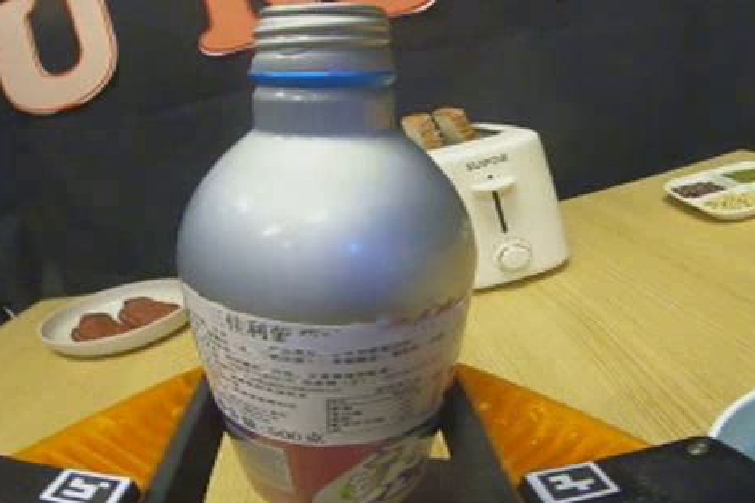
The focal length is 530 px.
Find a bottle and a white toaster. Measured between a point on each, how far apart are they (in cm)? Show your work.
Bottle: at (323, 233), depth ≈ 9.2 cm
White toaster: at (495, 164), depth ≈ 39.5 cm
Gap in the image plane ≈ 14.7 cm
Depth gap = 39.5 − 9.2 = 30.3 cm
Straight-line distance = √(gap in the image plane² + depth gap²) = √(14.7² + 30.3²) = 33.7 cm
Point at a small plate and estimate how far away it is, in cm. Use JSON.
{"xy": [159, 290], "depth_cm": 61.5}
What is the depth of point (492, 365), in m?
0.31
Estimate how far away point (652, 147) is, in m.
0.64
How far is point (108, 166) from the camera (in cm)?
76.4
